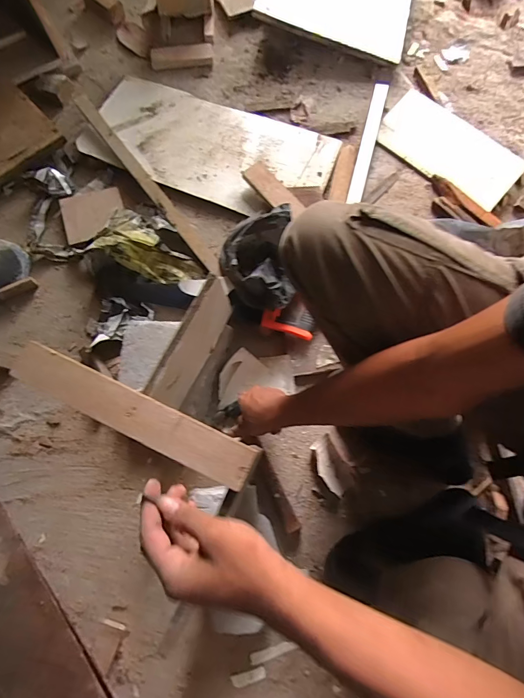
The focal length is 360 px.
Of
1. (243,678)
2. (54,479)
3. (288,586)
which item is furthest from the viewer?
(54,479)

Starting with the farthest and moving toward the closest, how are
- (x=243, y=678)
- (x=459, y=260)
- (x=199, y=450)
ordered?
1. (x=243, y=678)
2. (x=199, y=450)
3. (x=459, y=260)

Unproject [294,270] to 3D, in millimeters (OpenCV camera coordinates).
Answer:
(37, -89, 410)

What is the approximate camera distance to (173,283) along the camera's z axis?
756mm

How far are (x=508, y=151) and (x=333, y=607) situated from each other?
1.067 metres

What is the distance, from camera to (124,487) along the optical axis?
2.143 feet

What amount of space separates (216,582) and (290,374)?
453 millimetres

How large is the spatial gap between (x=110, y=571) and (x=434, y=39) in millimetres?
1494

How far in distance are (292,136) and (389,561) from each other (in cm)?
89.4

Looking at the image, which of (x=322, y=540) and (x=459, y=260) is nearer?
(x=459, y=260)

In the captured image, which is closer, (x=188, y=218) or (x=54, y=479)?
(x=54, y=479)

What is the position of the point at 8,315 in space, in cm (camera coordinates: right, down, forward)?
(-51.0, -6.8, 73.2)

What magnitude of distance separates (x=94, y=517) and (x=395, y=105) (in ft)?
3.658

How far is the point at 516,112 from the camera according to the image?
3.074ft

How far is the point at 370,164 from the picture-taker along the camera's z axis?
0.833 metres

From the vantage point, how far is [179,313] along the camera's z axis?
76.8cm

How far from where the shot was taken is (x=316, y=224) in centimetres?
38.8

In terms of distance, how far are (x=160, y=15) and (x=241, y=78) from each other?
26.9cm

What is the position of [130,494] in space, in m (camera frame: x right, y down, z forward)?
(-0.234, 0.259, 0.649)

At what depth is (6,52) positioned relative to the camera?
779 millimetres

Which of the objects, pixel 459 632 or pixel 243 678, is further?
pixel 243 678

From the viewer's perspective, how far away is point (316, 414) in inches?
18.30

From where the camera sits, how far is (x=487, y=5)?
1036 millimetres
